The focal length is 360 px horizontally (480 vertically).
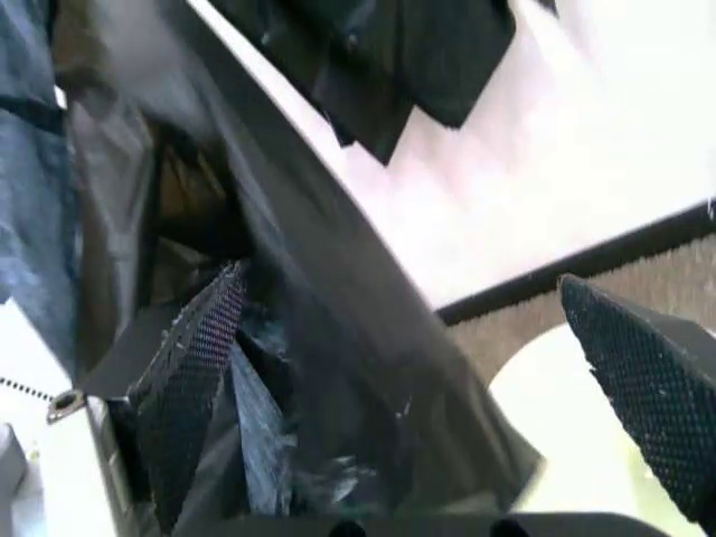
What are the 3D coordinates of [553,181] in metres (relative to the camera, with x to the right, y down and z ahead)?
(0.278, -0.096, 0.502)

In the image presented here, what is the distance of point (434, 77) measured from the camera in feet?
1.109

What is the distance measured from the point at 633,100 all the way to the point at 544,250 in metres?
0.215

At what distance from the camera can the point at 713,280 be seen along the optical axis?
0.472m

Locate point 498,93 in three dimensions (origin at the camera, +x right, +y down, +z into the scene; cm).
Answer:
(17.4, -16.3, 43.5)

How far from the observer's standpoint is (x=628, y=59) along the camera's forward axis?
390mm

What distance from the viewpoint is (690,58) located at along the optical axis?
1.247ft

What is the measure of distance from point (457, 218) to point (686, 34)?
0.977 feet

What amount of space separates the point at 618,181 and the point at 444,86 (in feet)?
1.015

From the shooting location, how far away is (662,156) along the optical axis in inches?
17.82

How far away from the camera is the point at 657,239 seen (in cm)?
51.9

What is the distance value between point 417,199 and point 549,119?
0.195 m

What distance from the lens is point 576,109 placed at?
433mm

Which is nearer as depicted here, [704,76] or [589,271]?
[704,76]

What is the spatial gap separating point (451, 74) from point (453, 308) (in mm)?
447

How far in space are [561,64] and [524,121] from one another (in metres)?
0.062

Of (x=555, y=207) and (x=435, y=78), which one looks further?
(x=555, y=207)

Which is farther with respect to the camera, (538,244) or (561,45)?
(538,244)

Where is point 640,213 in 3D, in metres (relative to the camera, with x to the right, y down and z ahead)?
(0.408, -0.065, 0.512)

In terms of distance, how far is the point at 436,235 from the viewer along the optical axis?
610 millimetres

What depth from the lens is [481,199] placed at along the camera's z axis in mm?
544
